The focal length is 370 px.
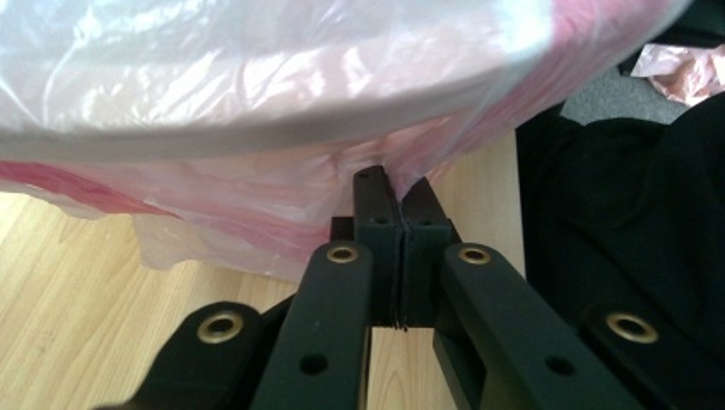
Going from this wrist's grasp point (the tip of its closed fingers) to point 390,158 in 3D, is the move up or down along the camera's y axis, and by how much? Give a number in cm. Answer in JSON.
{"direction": "up", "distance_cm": 2.1}

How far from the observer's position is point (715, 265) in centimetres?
27.9

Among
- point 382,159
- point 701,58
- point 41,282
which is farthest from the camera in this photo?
point 701,58

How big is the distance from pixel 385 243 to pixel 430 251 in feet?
0.04

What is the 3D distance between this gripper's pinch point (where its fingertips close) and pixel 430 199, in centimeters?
1.1

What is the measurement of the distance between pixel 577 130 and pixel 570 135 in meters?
0.02

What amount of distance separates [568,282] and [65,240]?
42.8 centimetres

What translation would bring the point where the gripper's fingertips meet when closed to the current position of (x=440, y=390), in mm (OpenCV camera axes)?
(46, 132, 155)

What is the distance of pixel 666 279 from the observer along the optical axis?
0.962 ft

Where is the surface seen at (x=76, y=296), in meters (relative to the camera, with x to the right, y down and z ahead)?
(-0.227, 0.072, 0.291)

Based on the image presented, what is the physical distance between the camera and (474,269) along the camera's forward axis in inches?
3.00

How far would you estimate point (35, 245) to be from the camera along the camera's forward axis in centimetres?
30.9

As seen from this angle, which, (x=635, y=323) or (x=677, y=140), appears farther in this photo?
(x=677, y=140)

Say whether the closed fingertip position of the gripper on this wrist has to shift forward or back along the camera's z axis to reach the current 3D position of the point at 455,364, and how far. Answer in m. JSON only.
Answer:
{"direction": "back", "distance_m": 0.032}

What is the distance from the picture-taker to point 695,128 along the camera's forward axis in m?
0.34

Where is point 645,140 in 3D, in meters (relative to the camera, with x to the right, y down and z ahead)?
(0.294, -0.067, 0.382)

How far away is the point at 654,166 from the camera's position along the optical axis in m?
0.34

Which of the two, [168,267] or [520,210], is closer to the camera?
[168,267]

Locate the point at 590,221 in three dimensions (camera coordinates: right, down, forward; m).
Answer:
(0.203, 0.014, 0.328)

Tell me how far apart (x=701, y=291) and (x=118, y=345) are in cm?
44.4

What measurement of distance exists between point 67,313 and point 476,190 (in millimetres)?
352

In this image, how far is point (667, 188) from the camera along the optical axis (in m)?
0.32

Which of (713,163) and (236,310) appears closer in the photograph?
(236,310)

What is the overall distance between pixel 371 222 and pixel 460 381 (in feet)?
0.13

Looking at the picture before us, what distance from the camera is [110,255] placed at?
0.31 meters

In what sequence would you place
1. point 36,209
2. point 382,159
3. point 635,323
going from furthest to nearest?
point 36,209
point 382,159
point 635,323

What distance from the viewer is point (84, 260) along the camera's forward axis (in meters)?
0.30
